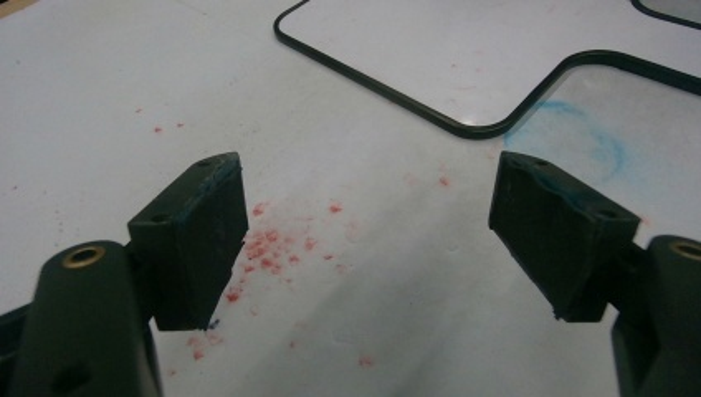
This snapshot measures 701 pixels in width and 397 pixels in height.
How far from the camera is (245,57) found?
0.21 m

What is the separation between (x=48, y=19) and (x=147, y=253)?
1.033 ft

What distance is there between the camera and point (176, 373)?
117 millimetres

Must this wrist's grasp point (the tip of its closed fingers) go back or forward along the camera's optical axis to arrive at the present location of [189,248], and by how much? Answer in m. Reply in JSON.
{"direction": "back", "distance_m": 0.032}

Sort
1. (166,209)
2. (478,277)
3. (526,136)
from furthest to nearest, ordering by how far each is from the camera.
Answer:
1. (526,136)
2. (478,277)
3. (166,209)

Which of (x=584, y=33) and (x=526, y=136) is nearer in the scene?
(x=526, y=136)

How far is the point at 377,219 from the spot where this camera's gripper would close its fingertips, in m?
0.04

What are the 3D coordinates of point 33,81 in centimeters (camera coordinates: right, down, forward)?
(-20.2, -7.5, 22.8)

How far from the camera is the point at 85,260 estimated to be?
0.07 meters

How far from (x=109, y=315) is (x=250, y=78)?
0.17 meters

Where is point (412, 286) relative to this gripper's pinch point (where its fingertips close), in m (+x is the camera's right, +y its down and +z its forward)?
(0.017, 0.035, 0.016)

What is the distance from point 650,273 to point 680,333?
0.01 metres

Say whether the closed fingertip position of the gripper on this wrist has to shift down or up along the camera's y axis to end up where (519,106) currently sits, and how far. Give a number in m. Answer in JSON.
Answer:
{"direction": "up", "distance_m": 0.036}

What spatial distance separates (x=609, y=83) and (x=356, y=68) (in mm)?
120

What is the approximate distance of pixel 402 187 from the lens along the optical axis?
147 millimetres

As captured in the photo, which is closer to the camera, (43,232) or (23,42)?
(43,232)

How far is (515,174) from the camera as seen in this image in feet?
0.31

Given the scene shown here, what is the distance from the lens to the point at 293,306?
0.12 metres

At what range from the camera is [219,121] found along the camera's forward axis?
0.18m

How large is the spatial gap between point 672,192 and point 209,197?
15.9cm

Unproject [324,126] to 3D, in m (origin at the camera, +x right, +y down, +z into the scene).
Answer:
(-0.012, -0.035, 0.172)

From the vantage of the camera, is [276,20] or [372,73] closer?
[372,73]

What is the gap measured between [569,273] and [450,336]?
48mm

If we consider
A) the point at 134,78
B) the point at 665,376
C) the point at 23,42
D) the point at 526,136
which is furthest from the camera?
the point at 23,42

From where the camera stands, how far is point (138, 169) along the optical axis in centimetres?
17.2

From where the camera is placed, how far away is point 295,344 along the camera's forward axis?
0.387ft

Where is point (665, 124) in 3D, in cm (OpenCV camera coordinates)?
(13.1, -3.1, 14.8)
